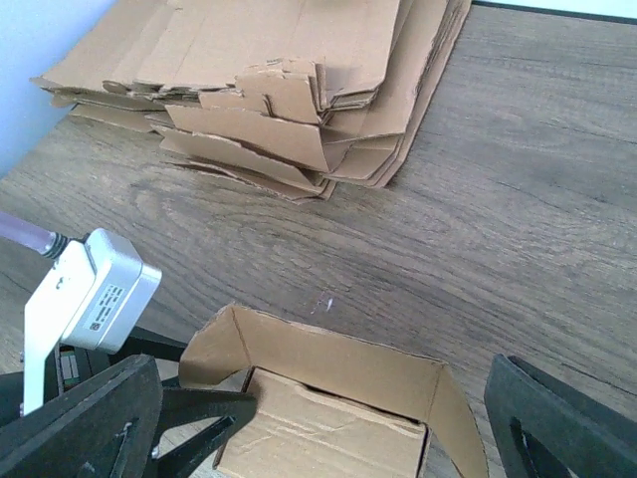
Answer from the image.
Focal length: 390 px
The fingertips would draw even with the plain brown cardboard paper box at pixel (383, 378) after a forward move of 7cm.
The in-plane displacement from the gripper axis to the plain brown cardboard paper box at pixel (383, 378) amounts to 3cm right and 7cm down.
